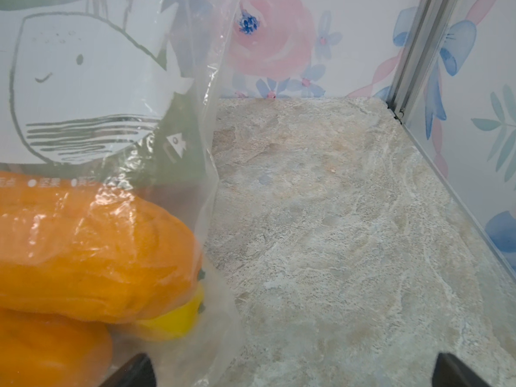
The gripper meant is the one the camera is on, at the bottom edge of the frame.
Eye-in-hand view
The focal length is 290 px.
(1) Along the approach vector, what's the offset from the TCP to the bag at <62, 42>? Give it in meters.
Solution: about 0.095 m
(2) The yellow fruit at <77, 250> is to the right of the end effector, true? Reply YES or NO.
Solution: NO
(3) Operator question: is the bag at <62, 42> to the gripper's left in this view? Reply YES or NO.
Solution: YES
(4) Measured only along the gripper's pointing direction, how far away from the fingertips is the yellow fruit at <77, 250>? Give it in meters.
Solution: about 0.043 m
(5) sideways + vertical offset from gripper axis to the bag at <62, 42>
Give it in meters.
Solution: left by 0.115 m, then up by 0.089 m
